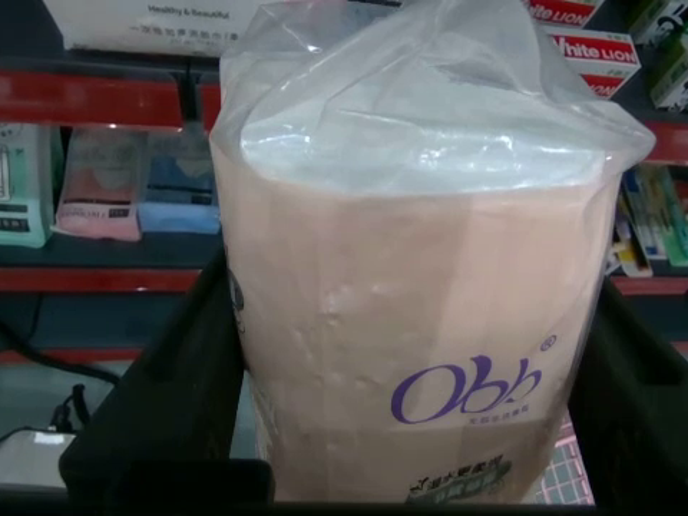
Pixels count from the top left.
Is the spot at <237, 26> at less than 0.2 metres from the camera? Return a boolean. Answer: False
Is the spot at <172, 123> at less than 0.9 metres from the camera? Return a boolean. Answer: True
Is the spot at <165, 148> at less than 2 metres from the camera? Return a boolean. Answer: True
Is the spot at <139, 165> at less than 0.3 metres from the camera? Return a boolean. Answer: False
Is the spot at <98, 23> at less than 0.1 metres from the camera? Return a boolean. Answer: False
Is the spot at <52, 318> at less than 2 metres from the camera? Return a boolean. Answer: True
